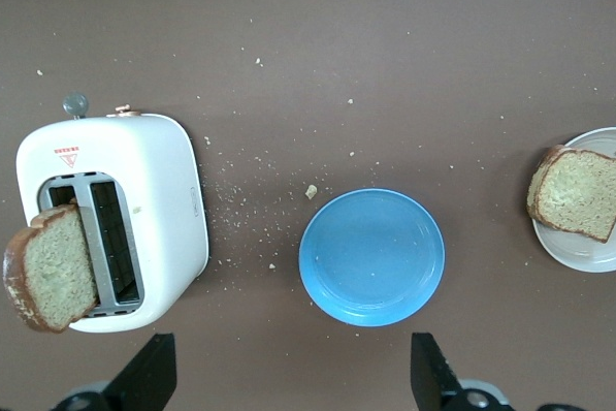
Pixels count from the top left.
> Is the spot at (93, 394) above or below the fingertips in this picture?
In the picture, the spot at (93, 394) is below the fingertips.
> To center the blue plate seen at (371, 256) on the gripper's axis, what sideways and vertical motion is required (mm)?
You'd move 82 millimeters right and 65 millimeters down.
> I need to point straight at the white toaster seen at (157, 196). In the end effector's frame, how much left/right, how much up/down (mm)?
Shift 155 millimeters left and 35 millimeters up.
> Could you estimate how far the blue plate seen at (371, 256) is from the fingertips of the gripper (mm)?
Close to 407 millimeters.
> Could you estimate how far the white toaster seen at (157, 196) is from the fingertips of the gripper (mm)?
Close to 291 millimeters.
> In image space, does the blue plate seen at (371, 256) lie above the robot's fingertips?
Yes.
